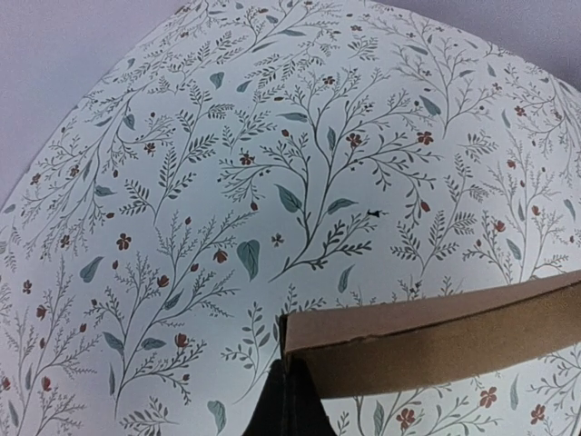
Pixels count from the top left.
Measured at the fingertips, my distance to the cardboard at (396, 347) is 4 cm.
